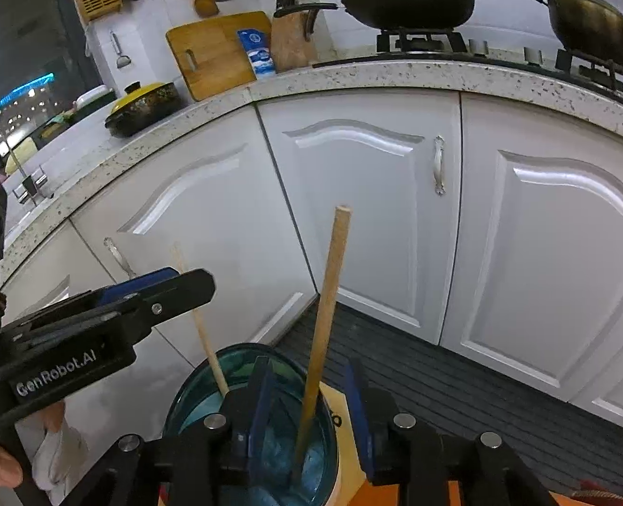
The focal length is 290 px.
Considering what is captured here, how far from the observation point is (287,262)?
85.9 cm

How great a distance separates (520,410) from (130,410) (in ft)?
3.37

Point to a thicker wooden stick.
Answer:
[325, 326]

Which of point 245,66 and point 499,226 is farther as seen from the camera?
point 245,66

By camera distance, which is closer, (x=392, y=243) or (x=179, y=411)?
(x=179, y=411)

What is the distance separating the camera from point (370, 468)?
2.39 inches

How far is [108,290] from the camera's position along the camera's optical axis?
0.483 feet

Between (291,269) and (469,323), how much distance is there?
0.53 m

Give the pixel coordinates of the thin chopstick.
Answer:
(211, 357)

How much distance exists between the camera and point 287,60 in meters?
0.81

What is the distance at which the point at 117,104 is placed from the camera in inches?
25.53

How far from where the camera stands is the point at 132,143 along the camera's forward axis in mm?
409

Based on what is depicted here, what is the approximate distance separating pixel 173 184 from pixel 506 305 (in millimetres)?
723

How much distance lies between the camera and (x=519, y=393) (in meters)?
0.59

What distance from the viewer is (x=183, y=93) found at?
0.77m

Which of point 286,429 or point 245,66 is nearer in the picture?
point 286,429

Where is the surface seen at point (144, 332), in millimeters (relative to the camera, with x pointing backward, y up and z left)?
(-103, -31, 70)

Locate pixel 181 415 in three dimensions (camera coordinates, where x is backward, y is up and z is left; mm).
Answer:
(-160, -108, 89)

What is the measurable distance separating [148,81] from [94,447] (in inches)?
46.64
